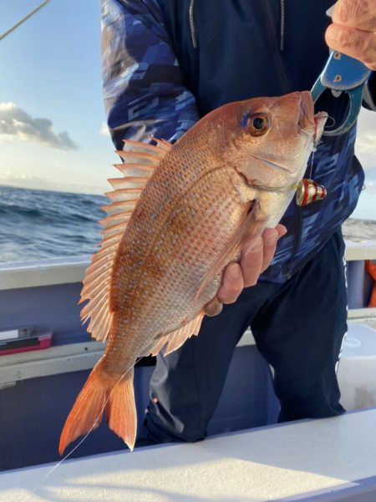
Measure how much further back the navy blue pants at pixel <278, 337> is relative to the spot at pixel <191, 245>.
1. 11.5 in
2. 17.8 in
Answer: 1.
Along the viewing direction, how far away is the spot at pixel <119, 20>?
1. 23.2 in
2. 15.6 in
3. 34.5 in
4. 10.5 in
Answer: 3.
How far back from the lens is the spot at pixel <185, 375>?
1. 20.8 in
2. 68.6 in
3. 37.8 in
Answer: 3.
How far back from the lens is the spot at pixel <261, 203>?
1. 28.3 in
2. 13.7 in
3. 19.7 in
Answer: 1.
Distance, the navy blue pants at pixel <278, 337> to the spot at pixel <185, 375>?
1. 7.1 in
2. 12.5 in
Answer: 1.
